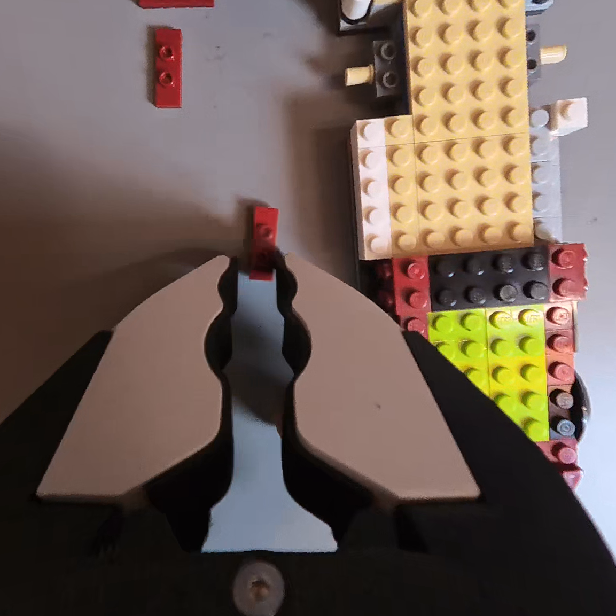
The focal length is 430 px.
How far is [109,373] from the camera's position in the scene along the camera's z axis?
8.1cm

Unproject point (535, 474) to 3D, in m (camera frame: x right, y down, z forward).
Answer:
(0.034, 0.025, 0.072)

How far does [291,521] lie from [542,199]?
133 mm

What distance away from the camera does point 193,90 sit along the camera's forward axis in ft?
0.447

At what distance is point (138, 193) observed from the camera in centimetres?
13.9

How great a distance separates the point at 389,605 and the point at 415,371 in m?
0.044

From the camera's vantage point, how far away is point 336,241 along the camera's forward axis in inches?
5.78

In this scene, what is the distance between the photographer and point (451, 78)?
0.407 feet

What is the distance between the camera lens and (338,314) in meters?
0.102

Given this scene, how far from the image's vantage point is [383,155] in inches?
4.91

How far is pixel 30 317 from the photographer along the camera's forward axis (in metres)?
0.141

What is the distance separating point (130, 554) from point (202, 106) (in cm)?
13.0

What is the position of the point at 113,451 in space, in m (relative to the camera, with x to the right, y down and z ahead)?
(-0.032, 0.023, 0.067)
